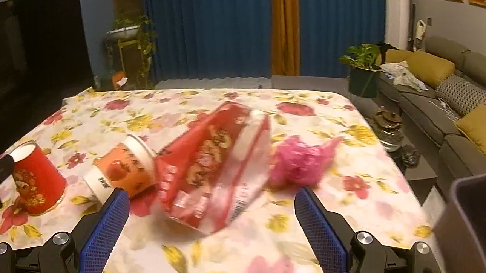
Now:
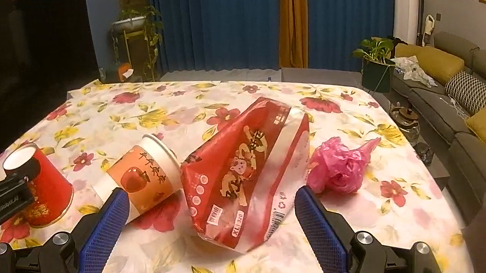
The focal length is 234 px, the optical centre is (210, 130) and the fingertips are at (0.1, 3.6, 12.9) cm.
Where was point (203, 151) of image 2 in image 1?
[173, 146]
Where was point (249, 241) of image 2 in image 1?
[212, 224]
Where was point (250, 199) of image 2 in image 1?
[214, 188]
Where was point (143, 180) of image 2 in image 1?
[125, 171]
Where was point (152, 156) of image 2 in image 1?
[132, 151]
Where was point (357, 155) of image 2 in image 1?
[314, 151]
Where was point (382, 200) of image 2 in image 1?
[344, 193]
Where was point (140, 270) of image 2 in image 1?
[120, 248]
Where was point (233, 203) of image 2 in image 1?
[198, 190]
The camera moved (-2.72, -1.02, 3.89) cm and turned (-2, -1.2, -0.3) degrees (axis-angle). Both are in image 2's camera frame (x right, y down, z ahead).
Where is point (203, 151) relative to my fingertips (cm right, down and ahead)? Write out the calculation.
Match in image 1: (173, 146)
Lens distortion: small
Without the rotation = (173, 146) rotated by (2, 1.2, 0.3) degrees = (178, 138)
Shift in x = 178 − 203 = -25 px
Pixels from centre = 178 − 210 = -32 px
Depth = (focal length × move right − pixels from centre × move ahead) / shift = (234 × (-2.72) − (-32) × 3.89) / (-25) = (-636.48 − (-124.48)) / (-25) = -512 / (-25) = 20.5 cm
Right of the camera = (x − centre x) × depth / focal length = (203 − 210) × 20.5 / 234 = -0.6 cm
Down from the camera = (y − centre y) × depth / focal length = (151 − 130) × 20.5 / 234 = 1.8 cm
From the fingertips = (right, down, depth) − fingertips = (-0.6, 1.8, 20.5) − (0.1, 3.6, 12.9) = (-0.7, -1.8, 7.6) cm
Would the fingertips close on that exact spot? no
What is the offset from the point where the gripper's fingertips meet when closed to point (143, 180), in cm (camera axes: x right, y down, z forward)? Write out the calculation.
Match in image 1: (125, 171)
Lens distortion: small
Without the rotation = (125, 171) rotated by (2, 1.2, 0.3) degrees = (131, 162)
Shift in y = 162 − 180 = -18 px
Pixels from centre = 162 − 130 = 32 px
Depth = (focal length × move down − pixels from centre × move ahead) / shift = (234 × (-1.02) − 32 × 3.89) / (-18) = (-238.68 − 124.48) / (-18) = -363.16 / (-18) = 20.2 cm
Right of the camera ≈ -6.1 cm
Down from the camera ≈ 4.5 cm
From the fingertips = (right, down, depth) − fingertips = (-6.1, 4.5, 20.2) − (0.1, 3.6, 12.9) = (-6.2, 0.9, 7.3) cm
Would the fingertips close on that exact spot? no
